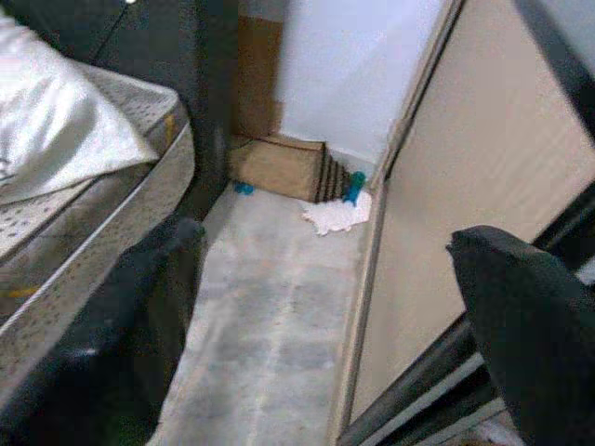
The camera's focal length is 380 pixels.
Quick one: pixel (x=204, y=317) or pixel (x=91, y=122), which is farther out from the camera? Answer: Pixel (x=204, y=317).
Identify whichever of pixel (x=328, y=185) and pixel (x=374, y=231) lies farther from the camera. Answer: Pixel (x=328, y=185).
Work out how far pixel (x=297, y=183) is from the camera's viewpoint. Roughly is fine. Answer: 109 cm.
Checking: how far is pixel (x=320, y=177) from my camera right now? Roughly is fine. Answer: 111 cm.
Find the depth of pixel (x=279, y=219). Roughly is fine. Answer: 108 cm.
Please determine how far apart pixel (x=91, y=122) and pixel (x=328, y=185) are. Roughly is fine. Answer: 69 cm.
